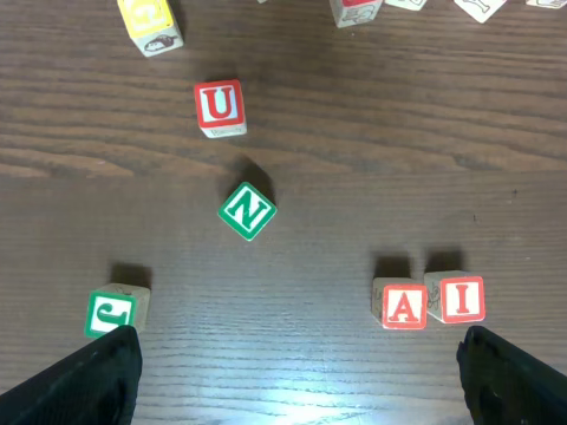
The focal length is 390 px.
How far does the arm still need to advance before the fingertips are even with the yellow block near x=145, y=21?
20.8 centimetres more.
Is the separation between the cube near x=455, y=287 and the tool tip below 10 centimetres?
nope
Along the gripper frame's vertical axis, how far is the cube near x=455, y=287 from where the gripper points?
Go 8.8 centimetres down.
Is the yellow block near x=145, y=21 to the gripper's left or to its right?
For the yellow block near x=145, y=21, it's left.
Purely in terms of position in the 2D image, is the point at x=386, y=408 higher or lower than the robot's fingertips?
In the 2D image, the point at x=386, y=408 appears lower than the robot's fingertips.
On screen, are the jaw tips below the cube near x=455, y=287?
Yep.
